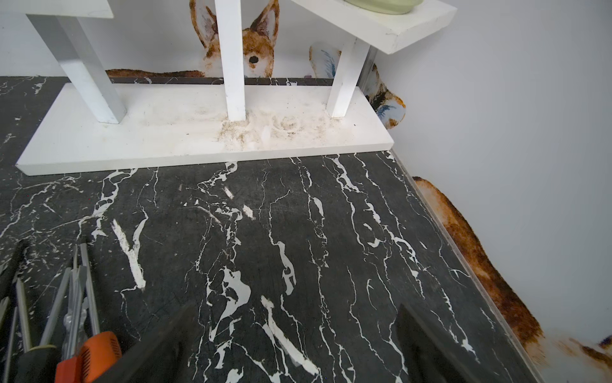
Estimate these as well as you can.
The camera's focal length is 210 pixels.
**Question:** Give the distance from the end effector fingertips to the white stepped stand at (198, 132). No need to be exact. Say it as you would aloud.
**Answer:** twenty-six centimetres

